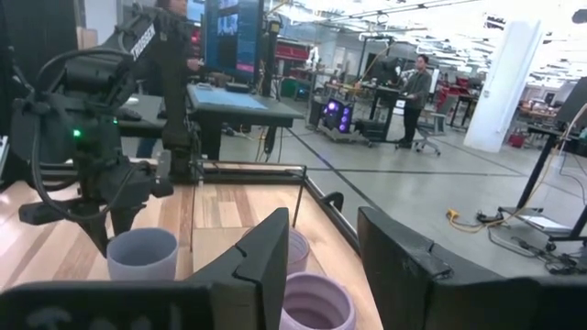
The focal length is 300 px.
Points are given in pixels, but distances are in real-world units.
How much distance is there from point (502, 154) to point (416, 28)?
2728 mm

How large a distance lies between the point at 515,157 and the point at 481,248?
393.7 centimetres

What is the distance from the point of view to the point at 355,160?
3.924 m

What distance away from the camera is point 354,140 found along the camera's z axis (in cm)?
477.4

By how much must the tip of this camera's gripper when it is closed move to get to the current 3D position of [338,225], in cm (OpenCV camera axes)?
(9.5, 12.2, 59.9)

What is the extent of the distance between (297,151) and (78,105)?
358.0 centimetres

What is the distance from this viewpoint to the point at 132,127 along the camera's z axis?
1.004 metres

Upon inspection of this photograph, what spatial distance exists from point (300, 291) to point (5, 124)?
72.9 centimetres

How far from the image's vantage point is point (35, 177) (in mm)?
334

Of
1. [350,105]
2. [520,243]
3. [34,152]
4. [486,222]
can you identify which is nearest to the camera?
[34,152]

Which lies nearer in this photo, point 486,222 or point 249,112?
point 249,112

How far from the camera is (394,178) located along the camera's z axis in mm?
3566

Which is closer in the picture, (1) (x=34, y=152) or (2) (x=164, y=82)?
(1) (x=34, y=152)

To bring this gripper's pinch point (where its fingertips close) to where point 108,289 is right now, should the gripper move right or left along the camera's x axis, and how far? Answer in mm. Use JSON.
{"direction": "left", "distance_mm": 33}

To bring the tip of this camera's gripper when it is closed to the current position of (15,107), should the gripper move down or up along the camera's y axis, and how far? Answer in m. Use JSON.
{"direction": "up", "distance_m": 0.084}

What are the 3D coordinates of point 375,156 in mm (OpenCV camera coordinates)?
(1156, -150, 4237)

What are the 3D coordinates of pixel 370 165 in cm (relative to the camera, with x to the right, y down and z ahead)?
(98.1, -1.8, 385.7)

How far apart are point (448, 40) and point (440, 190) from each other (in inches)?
128.42

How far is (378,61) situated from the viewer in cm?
454.6

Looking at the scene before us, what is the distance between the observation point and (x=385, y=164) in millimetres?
3998

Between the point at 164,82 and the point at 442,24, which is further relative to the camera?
the point at 442,24

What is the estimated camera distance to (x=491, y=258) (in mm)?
2224

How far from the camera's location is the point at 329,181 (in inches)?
124.68

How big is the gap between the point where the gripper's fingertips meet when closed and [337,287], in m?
0.233

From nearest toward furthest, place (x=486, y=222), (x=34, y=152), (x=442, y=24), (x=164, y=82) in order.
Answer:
(x=34, y=152) → (x=164, y=82) → (x=486, y=222) → (x=442, y=24)

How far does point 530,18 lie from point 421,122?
6.908ft

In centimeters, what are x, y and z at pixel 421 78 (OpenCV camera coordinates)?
(193.2, -134.6, 449.9)
